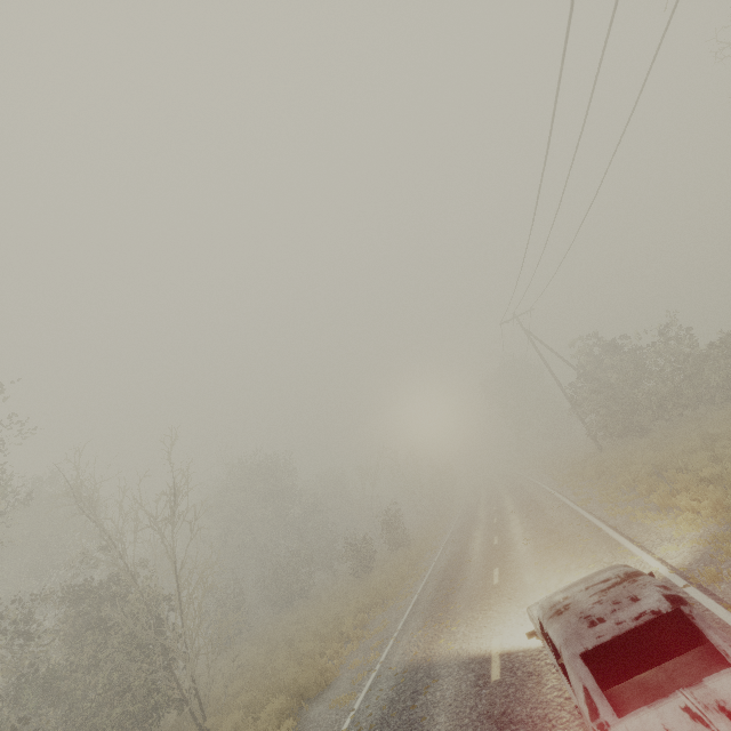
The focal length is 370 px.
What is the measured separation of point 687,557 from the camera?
24.9ft

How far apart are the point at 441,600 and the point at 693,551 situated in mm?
7415

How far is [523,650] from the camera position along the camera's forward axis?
22.4 ft

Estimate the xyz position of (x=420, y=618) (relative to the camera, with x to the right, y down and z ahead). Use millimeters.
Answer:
(1761, 8041, 11617)

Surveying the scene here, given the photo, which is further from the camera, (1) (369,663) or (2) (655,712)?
(1) (369,663)

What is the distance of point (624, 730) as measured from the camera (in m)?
3.10

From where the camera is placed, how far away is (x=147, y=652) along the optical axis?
1330 centimetres

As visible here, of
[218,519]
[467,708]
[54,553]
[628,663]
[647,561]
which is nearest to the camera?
[628,663]

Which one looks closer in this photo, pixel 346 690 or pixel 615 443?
pixel 346 690

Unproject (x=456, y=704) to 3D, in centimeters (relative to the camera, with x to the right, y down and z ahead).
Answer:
(157, 585, 631)

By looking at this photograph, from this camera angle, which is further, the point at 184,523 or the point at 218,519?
the point at 184,523

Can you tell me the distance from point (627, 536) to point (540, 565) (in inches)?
96.9

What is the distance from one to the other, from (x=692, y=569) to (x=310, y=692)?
1027 centimetres

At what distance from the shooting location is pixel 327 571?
112ft

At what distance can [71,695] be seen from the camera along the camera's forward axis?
13641mm

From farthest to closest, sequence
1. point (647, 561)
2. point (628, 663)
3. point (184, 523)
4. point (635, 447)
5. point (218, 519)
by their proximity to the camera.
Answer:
point (184, 523) > point (218, 519) > point (635, 447) > point (647, 561) > point (628, 663)

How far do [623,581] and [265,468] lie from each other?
3338cm

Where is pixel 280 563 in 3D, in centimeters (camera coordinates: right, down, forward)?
(-685, 1594, 2941)

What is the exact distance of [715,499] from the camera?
8.99 meters

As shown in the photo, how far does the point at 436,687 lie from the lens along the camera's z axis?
23.5 feet

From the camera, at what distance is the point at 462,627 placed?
921cm

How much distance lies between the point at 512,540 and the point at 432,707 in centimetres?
947
